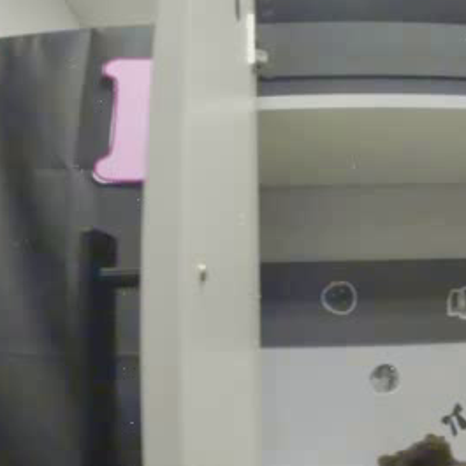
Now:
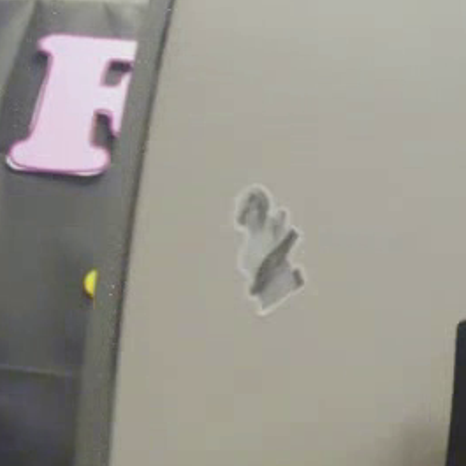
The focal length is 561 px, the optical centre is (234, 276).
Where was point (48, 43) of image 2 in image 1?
[110, 68]
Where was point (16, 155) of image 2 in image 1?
[101, 170]
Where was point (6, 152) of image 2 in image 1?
[91, 168]
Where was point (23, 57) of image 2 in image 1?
[91, 82]
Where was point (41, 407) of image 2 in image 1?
hidden
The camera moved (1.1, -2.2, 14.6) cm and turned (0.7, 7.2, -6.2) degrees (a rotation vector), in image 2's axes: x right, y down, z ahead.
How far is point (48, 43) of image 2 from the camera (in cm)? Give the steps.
Match in image 1: (110, 68)
Lens distortion: too large to triangulate
Depth by eye ≈ 110.0 cm
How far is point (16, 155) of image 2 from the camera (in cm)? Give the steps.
Match in image 1: (101, 170)
Lens distortion: too large to triangulate
Depth by eye ≈ 101.9 cm
